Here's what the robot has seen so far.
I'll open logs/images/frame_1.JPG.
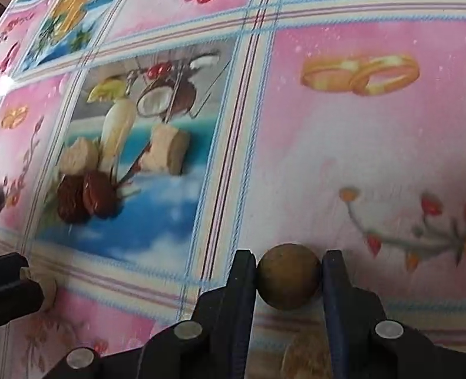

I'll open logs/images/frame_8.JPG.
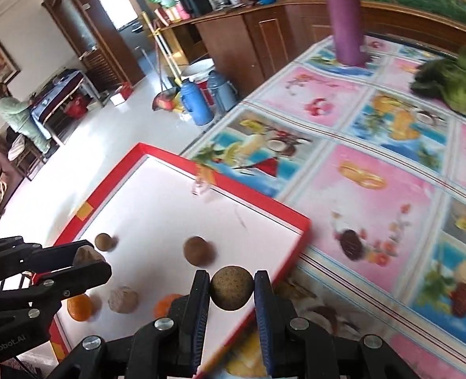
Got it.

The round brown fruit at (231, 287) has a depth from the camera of 105 mm.
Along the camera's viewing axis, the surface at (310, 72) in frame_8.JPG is 379 mm out.
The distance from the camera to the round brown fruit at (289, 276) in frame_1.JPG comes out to 111 mm.
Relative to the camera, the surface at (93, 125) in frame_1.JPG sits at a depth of 218 mm.
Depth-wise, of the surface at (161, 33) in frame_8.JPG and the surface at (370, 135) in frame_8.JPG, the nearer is the surface at (370, 135) in frame_8.JPG.
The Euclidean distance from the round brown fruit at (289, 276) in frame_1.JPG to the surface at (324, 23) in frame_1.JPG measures 127 mm.
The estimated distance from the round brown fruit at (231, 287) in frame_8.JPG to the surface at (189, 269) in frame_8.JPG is 117 mm.
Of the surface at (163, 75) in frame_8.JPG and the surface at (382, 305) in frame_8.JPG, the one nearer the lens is the surface at (382, 305) in frame_8.JPG.
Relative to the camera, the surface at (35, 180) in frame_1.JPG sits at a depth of 231 mm.
